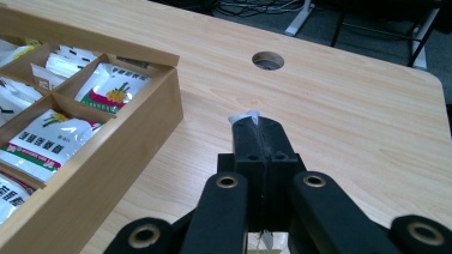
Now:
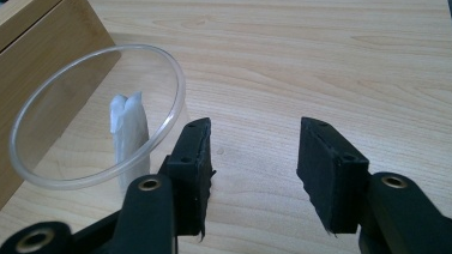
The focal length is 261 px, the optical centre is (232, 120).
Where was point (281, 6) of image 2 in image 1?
[322, 104]
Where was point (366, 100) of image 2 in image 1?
[391, 211]
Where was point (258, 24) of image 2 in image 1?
[304, 117]
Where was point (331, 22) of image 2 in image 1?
[363, 131]
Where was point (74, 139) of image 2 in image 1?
[143, 196]
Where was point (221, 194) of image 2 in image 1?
out of view
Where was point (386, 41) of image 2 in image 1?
[406, 160]
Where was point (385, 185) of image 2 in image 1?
on the gripper
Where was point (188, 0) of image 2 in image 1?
[242, 76]
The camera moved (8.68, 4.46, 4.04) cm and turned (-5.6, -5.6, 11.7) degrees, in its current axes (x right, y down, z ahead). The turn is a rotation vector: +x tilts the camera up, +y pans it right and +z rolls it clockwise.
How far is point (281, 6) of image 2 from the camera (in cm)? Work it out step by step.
In image 1: (322, 104)
Lens distortion: small
With the camera's turn undone = (322, 104) rotated by (5.6, 5.6, -11.7) degrees = (345, 55)
Disparity in x = 345 − 281 = 64 px
Pixels from centre = 345 − 232 = 113 px
Depth = (focal length × move right − pixels from centre × move ahead) / disparity = (261 × 8.68 − 113 × 4.04) / 64 = (2265.48 − 456.52) / 64 = 1808.96 / 64 = 28.3 cm
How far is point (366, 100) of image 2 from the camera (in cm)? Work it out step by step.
In image 1: (391, 211)
Lens distortion: small
With the camera's turn undone = (391, 211) rotated by (5.6, 5.6, -11.7) degrees = (438, 151)
Disparity in x = 438 − 366 = 72 px
Pixels from centre = 438 − 232 = 206 px
Depth = (focal length × move right − pixels from centre × move ahead) / disparity = (261 × 8.68 − 206 × 4.04) / 72 = (2265.48 − 832.24) / 72 = 1433.24 / 72 = 19.9 cm
